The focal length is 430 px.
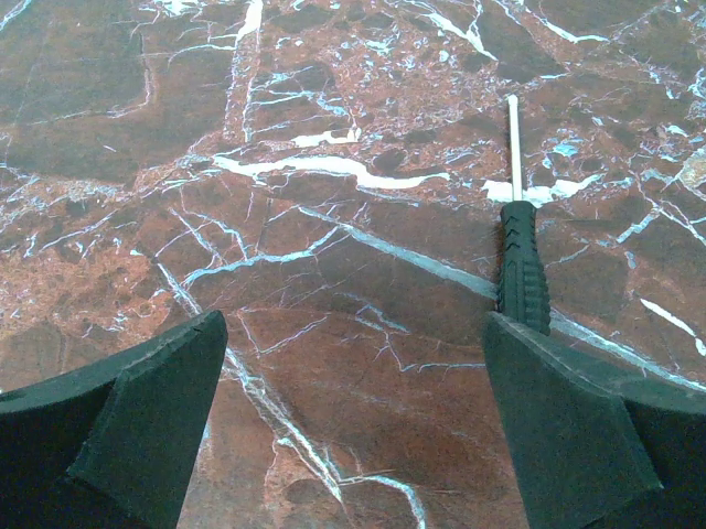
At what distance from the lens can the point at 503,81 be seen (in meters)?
0.239

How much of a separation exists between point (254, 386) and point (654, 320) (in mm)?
173

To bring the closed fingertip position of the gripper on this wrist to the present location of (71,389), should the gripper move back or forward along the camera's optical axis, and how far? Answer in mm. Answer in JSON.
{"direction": "back", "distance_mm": 70}

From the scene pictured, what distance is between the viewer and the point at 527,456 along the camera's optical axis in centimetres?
11.0

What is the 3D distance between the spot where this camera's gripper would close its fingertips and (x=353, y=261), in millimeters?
60

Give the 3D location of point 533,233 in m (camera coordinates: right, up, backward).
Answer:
(0.078, 0.015, -0.190)

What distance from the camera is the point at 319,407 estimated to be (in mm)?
181

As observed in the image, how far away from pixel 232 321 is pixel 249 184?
2.92 inches

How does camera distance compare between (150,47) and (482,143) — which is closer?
(482,143)

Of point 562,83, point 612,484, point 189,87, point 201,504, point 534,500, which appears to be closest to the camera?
point 612,484

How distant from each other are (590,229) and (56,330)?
25.7 cm

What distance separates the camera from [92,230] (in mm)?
226

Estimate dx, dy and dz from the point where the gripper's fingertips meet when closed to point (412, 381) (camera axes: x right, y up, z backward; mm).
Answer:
(29, -30, -33)

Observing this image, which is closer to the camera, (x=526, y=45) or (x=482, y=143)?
(x=482, y=143)

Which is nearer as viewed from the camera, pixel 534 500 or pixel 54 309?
pixel 534 500

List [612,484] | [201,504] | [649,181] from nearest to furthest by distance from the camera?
[612,484] → [201,504] → [649,181]

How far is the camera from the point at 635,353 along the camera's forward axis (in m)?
0.177

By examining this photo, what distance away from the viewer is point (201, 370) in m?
0.128

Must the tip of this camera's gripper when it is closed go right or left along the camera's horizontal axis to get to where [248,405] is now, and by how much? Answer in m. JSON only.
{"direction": "left", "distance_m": 0.040}

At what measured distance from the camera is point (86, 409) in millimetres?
74

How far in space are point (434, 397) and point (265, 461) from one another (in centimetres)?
7.4

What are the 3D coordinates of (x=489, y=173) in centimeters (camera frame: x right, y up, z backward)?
(6.7, 4.7, -21.7)

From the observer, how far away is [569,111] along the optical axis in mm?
227

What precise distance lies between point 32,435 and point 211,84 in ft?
0.792

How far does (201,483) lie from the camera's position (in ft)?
0.570

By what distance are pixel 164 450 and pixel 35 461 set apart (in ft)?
0.145

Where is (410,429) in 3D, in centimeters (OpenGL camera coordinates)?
(2.2, -6.5, -17.4)
